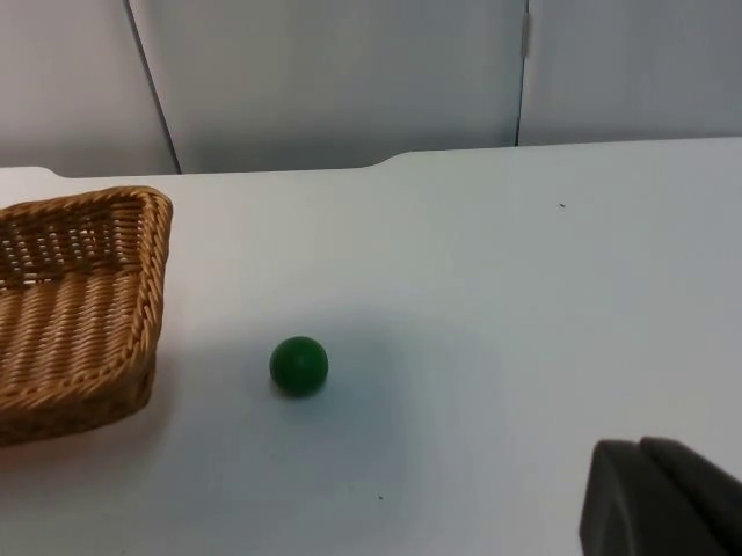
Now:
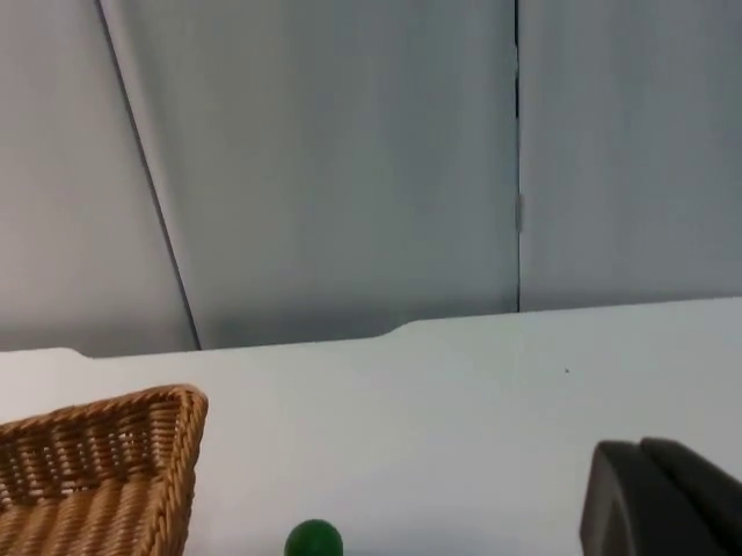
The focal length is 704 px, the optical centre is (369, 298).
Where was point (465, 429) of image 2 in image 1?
[454, 260]
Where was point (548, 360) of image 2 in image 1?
[544, 195]
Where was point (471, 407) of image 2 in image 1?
[461, 239]
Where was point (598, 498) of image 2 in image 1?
on the gripper
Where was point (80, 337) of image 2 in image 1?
[54, 156]
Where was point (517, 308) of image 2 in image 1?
[515, 143]
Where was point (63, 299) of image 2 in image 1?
[33, 113]
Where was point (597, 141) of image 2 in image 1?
out of view
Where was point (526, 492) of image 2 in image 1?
[512, 321]
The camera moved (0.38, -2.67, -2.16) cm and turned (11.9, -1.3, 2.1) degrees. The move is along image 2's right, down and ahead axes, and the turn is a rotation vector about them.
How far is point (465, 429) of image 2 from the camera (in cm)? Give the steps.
Same point in image 1: (454, 260)
Lens distortion: small
With the camera's turn undone = (454, 260) rotated by (-11.9, 1.3, -2.1) degrees = (472, 404)
Parallax in y = 404 - 429 = -25 px
Pixels from centre = 404 - 298 = 106 px
Depth = (focal length * move down - pixels from centre * move ahead) / parallax = (704 * (-2.67) - 106 * (-2.16)) / (-25) = (-1879.68 - (-228.96)) / (-25) = -1650.72 / (-25) = 66.0 cm
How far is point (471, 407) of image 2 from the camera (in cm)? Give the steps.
Same point in image 1: (461, 239)
Lens distortion: small
With the camera's turn undone = (461, 239) rotated by (-11.9, 1.3, -2.1) degrees = (478, 382)
Parallax in y = 382 - 407 = -25 px
Pixels from centre = 382 - 298 = 84 px
Depth = (focal length * move down - pixels from centre * move ahead) / parallax = (704 * (-2.67) - 84 * (-2.16)) / (-25) = (-1879.68 - (-181.44)) / (-25) = -1698.24 / (-25) = 67.9 cm
